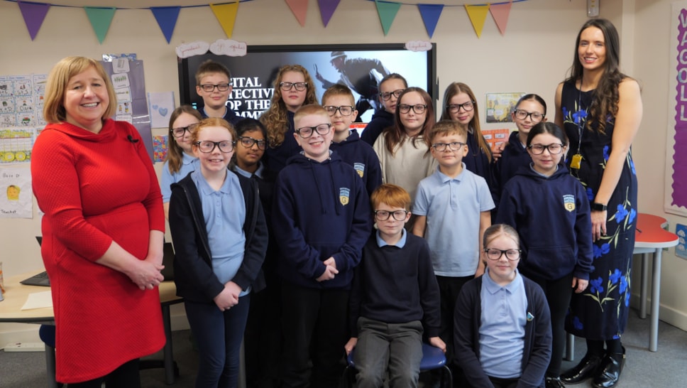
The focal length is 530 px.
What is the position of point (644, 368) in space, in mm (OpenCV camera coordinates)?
(1554, 899, 2740)

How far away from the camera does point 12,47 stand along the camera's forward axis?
320cm

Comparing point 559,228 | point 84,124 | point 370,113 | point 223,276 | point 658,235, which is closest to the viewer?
point 84,124

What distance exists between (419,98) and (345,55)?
108cm

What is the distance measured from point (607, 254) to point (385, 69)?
1.76m

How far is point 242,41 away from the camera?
11.1 ft

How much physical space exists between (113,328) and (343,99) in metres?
1.38

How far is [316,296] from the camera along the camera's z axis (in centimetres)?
222

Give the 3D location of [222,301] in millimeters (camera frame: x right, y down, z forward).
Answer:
(-438, 389, 1924)

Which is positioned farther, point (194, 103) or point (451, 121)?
point (194, 103)

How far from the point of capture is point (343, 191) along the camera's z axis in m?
2.21

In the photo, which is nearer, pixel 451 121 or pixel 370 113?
pixel 451 121

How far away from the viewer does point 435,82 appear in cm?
350

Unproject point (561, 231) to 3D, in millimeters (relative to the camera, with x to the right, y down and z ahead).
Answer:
(956, 164, 2334)

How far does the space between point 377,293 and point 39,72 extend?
2521 millimetres

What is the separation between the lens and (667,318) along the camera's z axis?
10.9 feet

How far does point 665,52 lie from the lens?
3264 mm

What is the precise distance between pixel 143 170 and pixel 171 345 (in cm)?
127

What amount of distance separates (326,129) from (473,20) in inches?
76.9

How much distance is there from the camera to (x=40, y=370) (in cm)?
297

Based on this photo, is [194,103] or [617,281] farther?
[194,103]

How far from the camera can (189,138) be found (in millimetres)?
2406

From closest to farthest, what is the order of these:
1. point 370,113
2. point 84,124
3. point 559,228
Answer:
point 84,124, point 559,228, point 370,113
